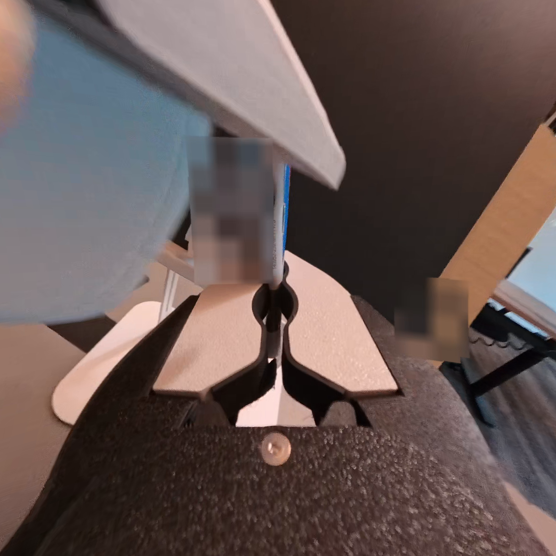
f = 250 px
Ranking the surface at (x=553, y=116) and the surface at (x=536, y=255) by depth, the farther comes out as the surface at (x=536, y=255).
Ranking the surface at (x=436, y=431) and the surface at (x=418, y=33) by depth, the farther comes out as the surface at (x=418, y=33).
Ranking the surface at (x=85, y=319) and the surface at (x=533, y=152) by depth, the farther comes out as the surface at (x=85, y=319).
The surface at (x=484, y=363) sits 249 centimetres from the camera.
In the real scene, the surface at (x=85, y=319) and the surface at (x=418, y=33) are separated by 42 centimetres, point to point.
